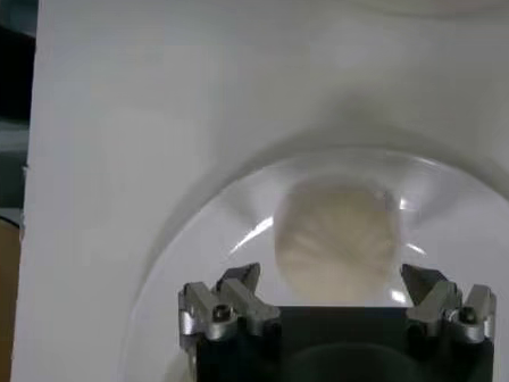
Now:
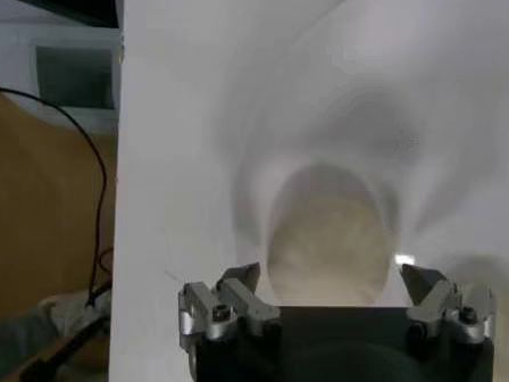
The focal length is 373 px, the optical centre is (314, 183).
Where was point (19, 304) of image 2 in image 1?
out of view
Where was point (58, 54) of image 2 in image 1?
[9, 157]
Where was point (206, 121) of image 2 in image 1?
[103, 293]
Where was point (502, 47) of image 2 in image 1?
[369, 220]
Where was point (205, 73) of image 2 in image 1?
[102, 247]
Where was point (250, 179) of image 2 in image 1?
[139, 358]
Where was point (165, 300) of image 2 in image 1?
out of view
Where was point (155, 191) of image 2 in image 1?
[53, 364]
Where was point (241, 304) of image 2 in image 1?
on the gripper
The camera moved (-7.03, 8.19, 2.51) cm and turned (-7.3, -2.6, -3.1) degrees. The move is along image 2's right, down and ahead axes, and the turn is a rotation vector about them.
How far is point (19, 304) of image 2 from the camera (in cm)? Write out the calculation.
Match in image 1: out of view, so can't triangulate
Depth ≈ 105.7 cm
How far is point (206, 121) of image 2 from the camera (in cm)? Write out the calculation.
Match in image 1: (103, 293)
Lens distortion: small
With the camera's turn undone = (103, 293) rotated by (7.3, 2.6, 3.1) degrees = (126, 231)
Disparity in y = 231 − 121 = 110 px
Pixels from centre = 231 − 183 = 48 px
Depth = (focal length × move down − pixels from centre × move ahead) ÷ disparity = (373 × 8.19 − 48 × 2.51) ÷ 110 = (3054.87 − 120.48) ÷ 110 = 2934.39 ÷ 110 = 26.7 cm
